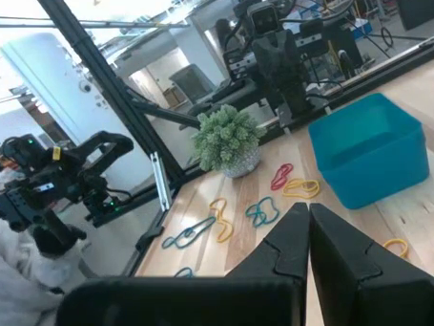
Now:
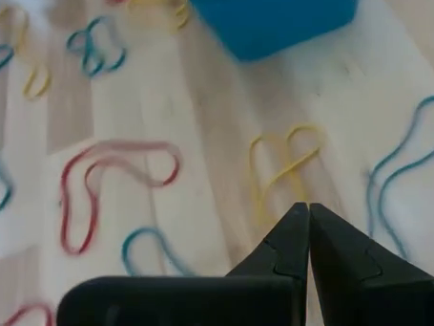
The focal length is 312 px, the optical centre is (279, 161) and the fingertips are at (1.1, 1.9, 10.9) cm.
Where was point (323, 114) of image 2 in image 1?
[408, 233]
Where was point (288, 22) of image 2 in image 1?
[380, 180]
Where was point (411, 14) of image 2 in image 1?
out of view
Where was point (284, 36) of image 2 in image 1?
[378, 190]
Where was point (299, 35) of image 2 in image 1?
[389, 189]
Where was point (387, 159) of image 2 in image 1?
out of view
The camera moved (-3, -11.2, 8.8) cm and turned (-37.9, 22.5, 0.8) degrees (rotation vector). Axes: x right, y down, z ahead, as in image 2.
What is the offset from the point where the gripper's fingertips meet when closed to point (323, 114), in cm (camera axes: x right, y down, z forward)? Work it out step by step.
Same point in image 1: (408, 233)
Lens distortion: small
With the camera's turn undone = (408, 233) rotated by (37.9, -22.5, -0.8) degrees = (278, 15)
Parallax in y = 15 - 114 = -99 px
Pixels from centre = 15 - 161 = -146 px
Depth = (focal length · move down - pixels from centre · move ahead) / parallax = (312 · (-11.2) - (-146) · 8.8) / (-99) = (-3494.4 - (-1284.8)) / (-99) = -2209.6 / (-99) = 22.3 cm
Right of the camera = (x - centre x) · depth / focal length = (323 - 279) · 22.3 / 312 = 3.1 cm
Down from the camera = (y - centre y) · depth / focal length = (114 - 161) · 22.3 / 312 = -3.4 cm
From the fingertips = (right, down, depth) - fingertips = (3.1, -3.4, 22.3) - (1.1, 1.9, 10.9) = (2.0, -5.3, 11.4) cm
Between the fingers? no
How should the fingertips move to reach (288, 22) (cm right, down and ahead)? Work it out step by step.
Same point in image 1: (380, 180)
Lens distortion: small
With the camera's turn undone = (380, 180) rotated by (37.9, -22.5, -0.8) degrees = (255, -51)
Parallax in y = -51 - 22 = -73 px
Pixels from centre = -51 - 161 = -212 px
Depth = (focal length · move down - pixels from centre · move ahead) / parallax = (312 · (-11.2) - (-212) · 8.8) / (-73) = (-3494.4 - (-1865.6)) / (-73) = -1628.8 / (-73) = 22.3 cm
Right of the camera = (x - centre x) · depth / focal length = (288 - 279) · 22.3 / 312 = 0.6 cm
Down from the camera = (y - centre y) · depth / focal length = (22 - 161) · 22.3 / 312 = -9.9 cm
From the fingertips = (right, down, depth) - fingertips = (0.6, -9.9, 22.3) - (1.1, 1.9, 10.9) = (-0.5, -11.8, 11.4) cm
Between the fingers? no
